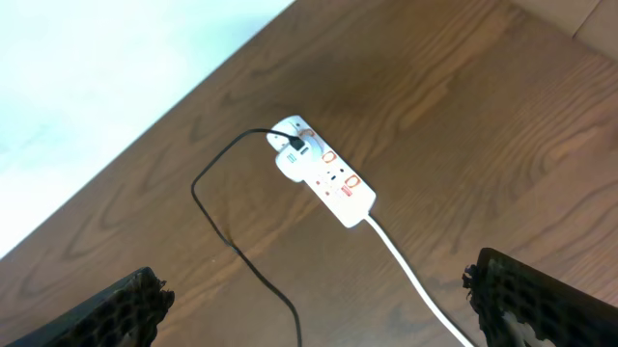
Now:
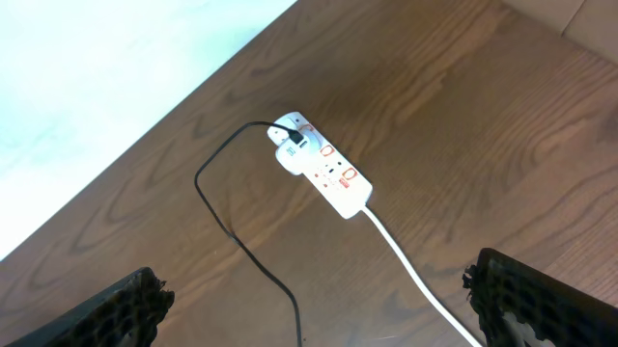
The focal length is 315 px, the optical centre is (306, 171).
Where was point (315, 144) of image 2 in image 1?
[316, 150]
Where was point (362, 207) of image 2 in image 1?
[365, 216]
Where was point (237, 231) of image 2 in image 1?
[235, 240]
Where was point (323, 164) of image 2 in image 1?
[325, 171]
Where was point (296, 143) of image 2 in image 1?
[297, 149]
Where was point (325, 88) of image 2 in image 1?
[327, 90]
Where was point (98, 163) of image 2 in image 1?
[91, 167]
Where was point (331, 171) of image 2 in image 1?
[333, 178]
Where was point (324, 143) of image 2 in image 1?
[326, 149]
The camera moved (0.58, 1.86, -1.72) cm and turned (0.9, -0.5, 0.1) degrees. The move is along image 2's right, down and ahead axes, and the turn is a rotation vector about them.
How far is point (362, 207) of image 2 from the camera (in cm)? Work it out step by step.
Match in image 1: (365, 216)
Lens distortion: small
With the camera's turn undone = (365, 216) rotated by (-0.9, 0.5, -0.1) degrees = (368, 221)
Parallax in y = 221 - 207 = 14 px
Pixels from centre = 221 - 171 = 50 px
Depth = (focal length * move down - pixels from centre * move ahead) / parallax = (315 * 1.86 - 50 * (-1.72)) / 14 = (585.9 - (-86)) / 14 = 671.9 / 14 = 48.0 cm
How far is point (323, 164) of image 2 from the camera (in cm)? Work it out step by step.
Match in image 1: (325, 171)
Lens distortion: small
With the camera's turn undone = (325, 171) rotated by (-0.9, 0.5, -0.1) degrees = (328, 176)
Parallax in y = 176 - 164 = 12 px
Pixels from centre = 176 - 171 = 5 px
Depth = (focal length * move down - pixels from centre * move ahead) / parallax = (315 * 1.86 - 5 * (-1.72)) / 12 = (585.9 - (-8.6)) / 12 = 594.5 / 12 = 49.5 cm
